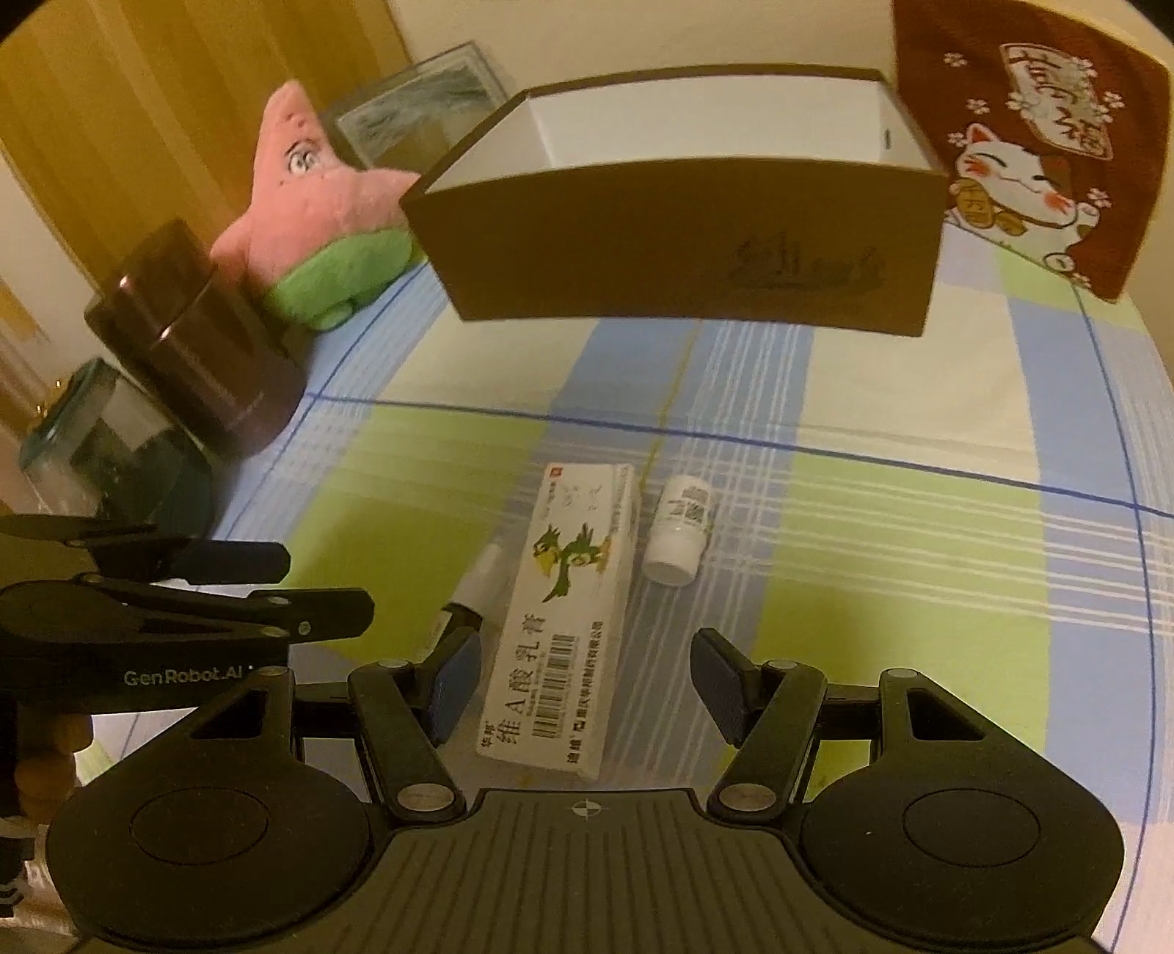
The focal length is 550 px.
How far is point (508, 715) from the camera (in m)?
0.179
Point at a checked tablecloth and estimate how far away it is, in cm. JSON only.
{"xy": [881, 588], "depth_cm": 22.9}
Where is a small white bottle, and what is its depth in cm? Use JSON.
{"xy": [679, 533], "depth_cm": 24.2}
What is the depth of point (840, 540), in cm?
24.7
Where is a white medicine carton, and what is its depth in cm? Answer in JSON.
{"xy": [566, 624], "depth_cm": 19.5}
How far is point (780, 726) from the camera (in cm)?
7.3
